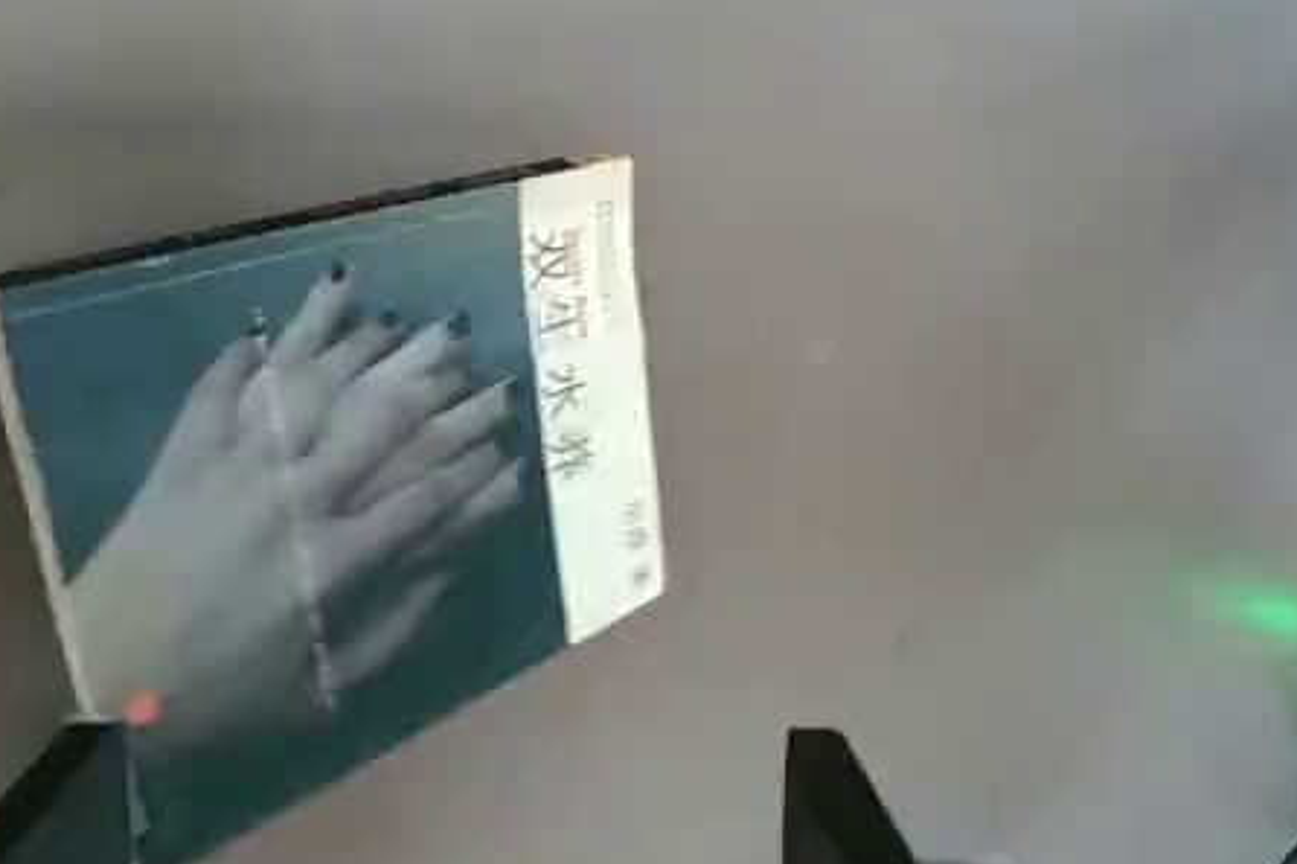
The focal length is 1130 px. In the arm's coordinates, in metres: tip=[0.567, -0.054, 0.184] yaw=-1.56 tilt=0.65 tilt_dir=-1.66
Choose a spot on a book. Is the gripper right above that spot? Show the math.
Book: pixel (318, 510)
Going straight down, the gripper lands at: (121, 494)
Gap right in the image ≈ 0.056 m
Gap up in the image ≈ -0.017 m
Image right, in the arm's axes = (cos(yaw), sin(yaw)) = (cos(-1.56), sin(-1.56)) = (0.011, -1.000)
Image up, in the arm's axes = (-sin(yaw), cos(yaw)) = (1.000, 0.011)
Move = gap right * image right + gap up * image up = 0.056 * (0.011, -1.000) + (-0.017) * (1.000, 0.011) = (-0.016, -0.056) m
New position = tip + move = (0.567, -0.054) + (-0.016, -0.056) = (0.551, -0.110) m
Length of the move = sqrt((-0.016)^2 + (-0.056)^2) = 0.058 m
Lined up (within 0.02 m)? 0.058 >= 0.02, so no
